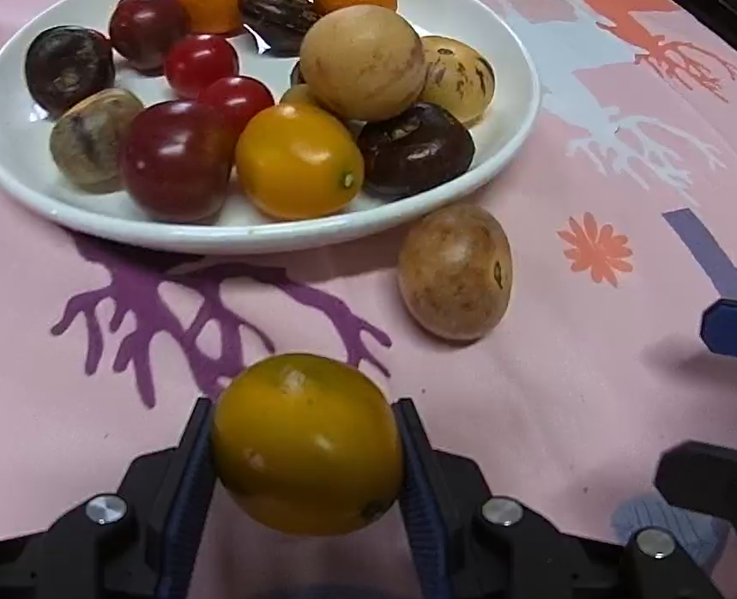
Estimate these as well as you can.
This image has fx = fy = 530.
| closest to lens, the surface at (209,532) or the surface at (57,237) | The surface at (209,532). |
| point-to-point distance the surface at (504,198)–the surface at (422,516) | 15 centimetres. |
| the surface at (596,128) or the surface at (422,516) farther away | The surface at (596,128). |
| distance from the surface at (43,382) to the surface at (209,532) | 7 centimetres. |
